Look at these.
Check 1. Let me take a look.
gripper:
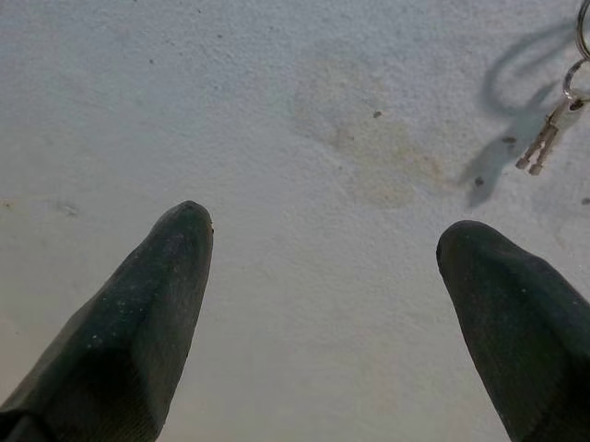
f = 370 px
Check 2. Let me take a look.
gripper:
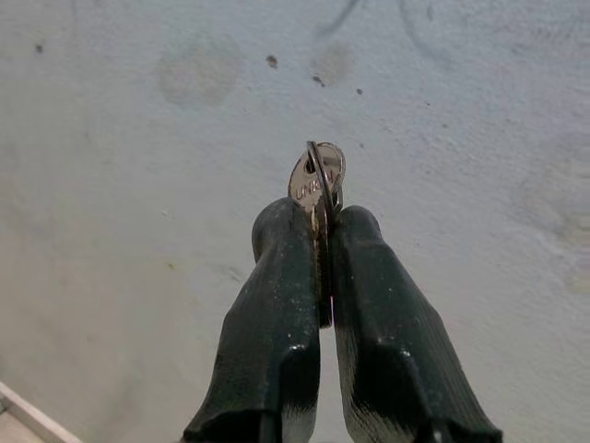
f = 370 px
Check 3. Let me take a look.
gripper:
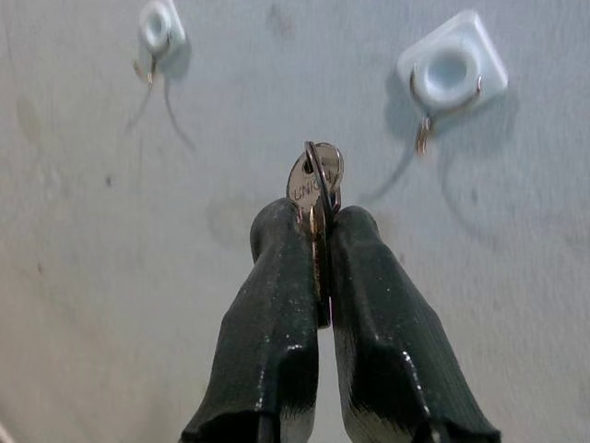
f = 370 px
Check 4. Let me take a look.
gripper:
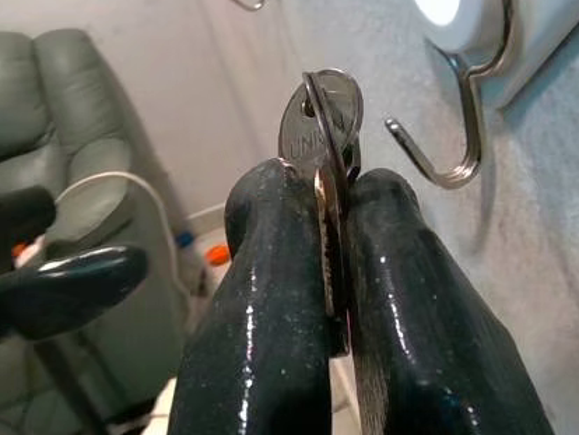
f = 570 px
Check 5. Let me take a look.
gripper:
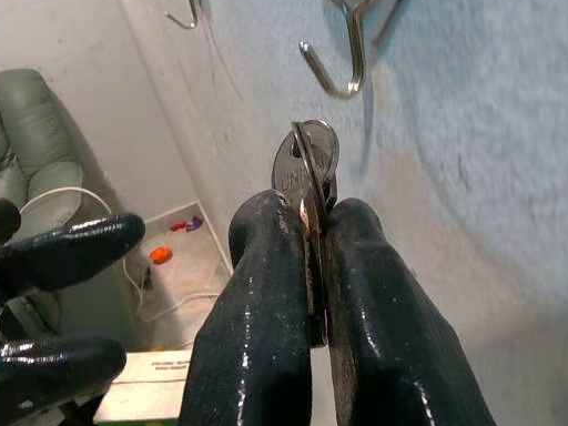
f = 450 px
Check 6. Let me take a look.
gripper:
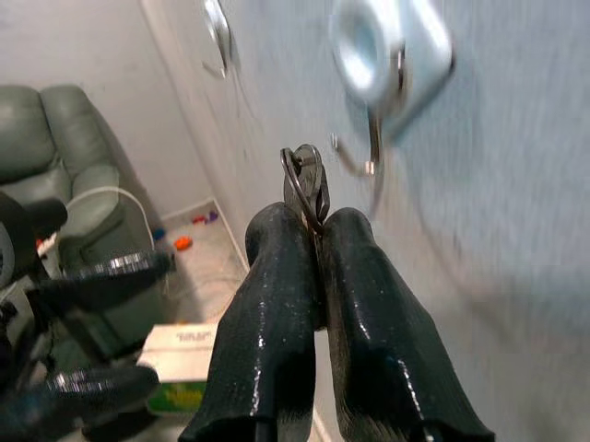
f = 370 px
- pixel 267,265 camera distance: 7.2 centimetres
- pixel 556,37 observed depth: 7.5 centimetres
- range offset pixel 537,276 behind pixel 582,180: 2.1 centimetres
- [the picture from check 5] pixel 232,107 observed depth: 39.6 centimetres
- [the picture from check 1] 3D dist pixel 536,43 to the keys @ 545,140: 4.6 centimetres
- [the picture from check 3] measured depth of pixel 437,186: 19.8 centimetres
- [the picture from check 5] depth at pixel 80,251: 20.9 centimetres
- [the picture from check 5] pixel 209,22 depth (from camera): 35.1 centimetres
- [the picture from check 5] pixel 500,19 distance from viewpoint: 9.1 centimetres
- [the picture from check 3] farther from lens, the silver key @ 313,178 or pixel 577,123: pixel 577,123
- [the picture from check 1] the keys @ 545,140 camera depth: 18.0 centimetres
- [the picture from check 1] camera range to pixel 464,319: 8.7 centimetres
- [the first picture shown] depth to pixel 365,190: 22.2 centimetres
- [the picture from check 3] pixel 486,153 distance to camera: 18.2 centimetres
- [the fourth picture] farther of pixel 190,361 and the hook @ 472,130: the hook @ 472,130
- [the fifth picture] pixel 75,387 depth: 15.1 centimetres
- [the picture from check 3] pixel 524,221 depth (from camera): 18.0 centimetres
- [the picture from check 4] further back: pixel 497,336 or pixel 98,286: pixel 98,286
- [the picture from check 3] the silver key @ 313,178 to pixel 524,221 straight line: 13.4 centimetres
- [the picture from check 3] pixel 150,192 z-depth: 33.6 centimetres
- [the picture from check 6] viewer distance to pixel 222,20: 31.3 centimetres
